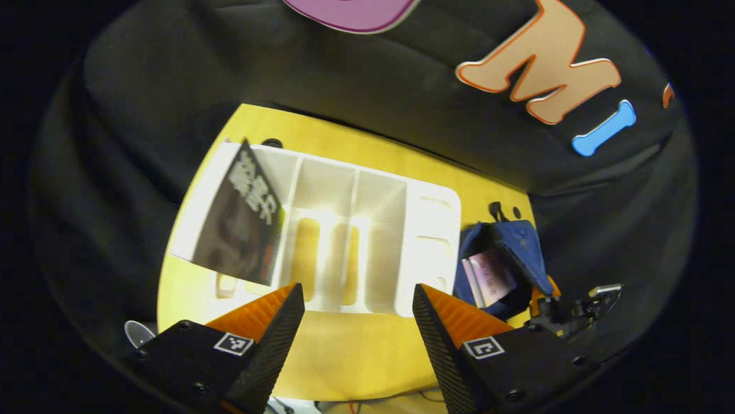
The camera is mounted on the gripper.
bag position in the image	x=523, y=247
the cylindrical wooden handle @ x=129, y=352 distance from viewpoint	can't see any cylindrical wooden handle
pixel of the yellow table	x=335, y=357
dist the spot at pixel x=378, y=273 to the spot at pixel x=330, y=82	42.4 cm
